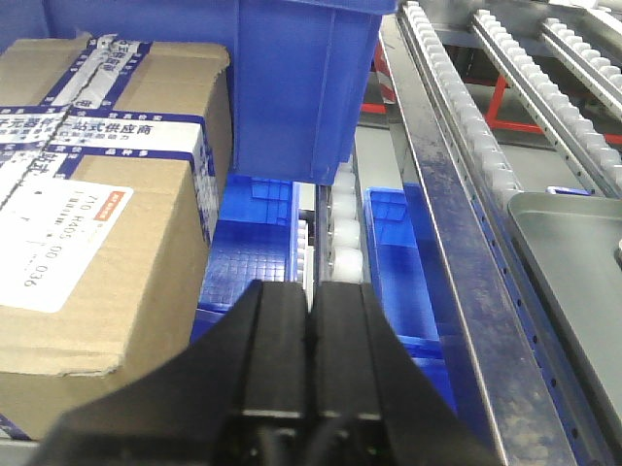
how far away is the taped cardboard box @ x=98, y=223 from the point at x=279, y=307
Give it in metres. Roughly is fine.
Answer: 0.15 metres
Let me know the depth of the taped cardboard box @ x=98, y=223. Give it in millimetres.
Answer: 225 millimetres
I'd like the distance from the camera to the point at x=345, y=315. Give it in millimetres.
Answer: 101 millimetres
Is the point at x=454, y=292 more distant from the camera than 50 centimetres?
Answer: No
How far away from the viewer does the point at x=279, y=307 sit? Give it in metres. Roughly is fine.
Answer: 0.11 metres
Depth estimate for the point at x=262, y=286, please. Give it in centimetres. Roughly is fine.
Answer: 11 centimetres
